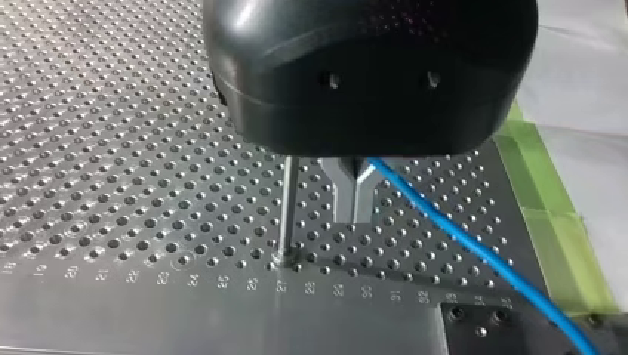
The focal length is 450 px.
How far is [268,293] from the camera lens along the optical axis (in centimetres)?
30.5

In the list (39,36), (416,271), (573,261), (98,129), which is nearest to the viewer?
(416,271)

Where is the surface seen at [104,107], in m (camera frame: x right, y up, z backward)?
(-0.196, 0.077, -0.412)

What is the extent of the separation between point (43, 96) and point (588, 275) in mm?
487

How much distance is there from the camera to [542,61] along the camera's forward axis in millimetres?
560

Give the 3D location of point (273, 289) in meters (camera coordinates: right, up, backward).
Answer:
(-0.031, -0.067, -0.308)

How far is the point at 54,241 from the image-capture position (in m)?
0.319

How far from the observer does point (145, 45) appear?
0.485m

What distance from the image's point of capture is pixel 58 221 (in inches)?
12.84

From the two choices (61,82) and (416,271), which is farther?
(61,82)

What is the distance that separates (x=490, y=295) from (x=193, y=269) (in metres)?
0.211

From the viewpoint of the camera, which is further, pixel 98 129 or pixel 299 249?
pixel 98 129

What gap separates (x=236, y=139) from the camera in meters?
0.402

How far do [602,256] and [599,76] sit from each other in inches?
12.11

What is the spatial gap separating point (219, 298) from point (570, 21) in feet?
2.100

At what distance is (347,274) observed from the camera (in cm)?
32.2

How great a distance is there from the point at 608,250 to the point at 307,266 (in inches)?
9.57

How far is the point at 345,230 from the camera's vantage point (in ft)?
1.139

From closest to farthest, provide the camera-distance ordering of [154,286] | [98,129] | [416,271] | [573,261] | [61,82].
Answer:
1. [154,286]
2. [416,271]
3. [573,261]
4. [98,129]
5. [61,82]

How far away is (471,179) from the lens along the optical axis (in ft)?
1.310

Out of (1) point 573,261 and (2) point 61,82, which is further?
(2) point 61,82

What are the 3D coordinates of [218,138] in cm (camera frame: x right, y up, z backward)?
(-9.0, 4.7, -40.1)

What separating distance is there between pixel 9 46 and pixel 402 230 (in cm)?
43.5
